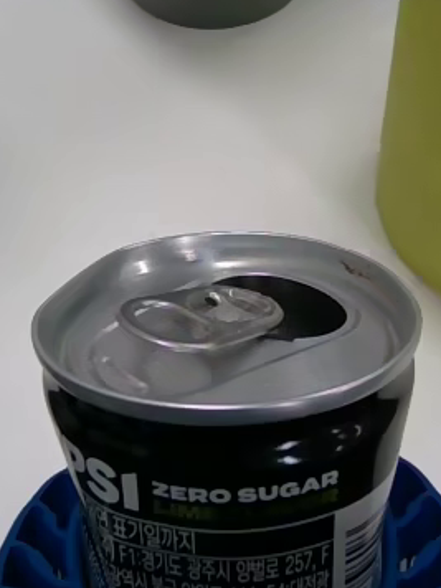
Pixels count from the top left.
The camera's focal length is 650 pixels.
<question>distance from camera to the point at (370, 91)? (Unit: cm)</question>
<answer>Approximately 44.4 centimeters.</answer>
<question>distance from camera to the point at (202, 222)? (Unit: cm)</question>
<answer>Approximately 41.6 centimeters.</answer>
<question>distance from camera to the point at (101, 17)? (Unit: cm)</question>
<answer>Approximately 48.0 centimeters.</answer>
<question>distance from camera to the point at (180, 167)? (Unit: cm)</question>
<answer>Approximately 43.1 centimeters.</answer>
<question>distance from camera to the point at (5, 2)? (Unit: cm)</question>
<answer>Approximately 48.8 centimeters.</answer>
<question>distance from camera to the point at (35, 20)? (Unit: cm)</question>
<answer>Approximately 48.1 centimeters.</answer>
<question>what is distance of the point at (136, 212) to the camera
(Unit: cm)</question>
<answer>Approximately 41.9 centimeters.</answer>
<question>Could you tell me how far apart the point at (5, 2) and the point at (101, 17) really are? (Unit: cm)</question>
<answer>Approximately 7.8 centimeters.</answer>
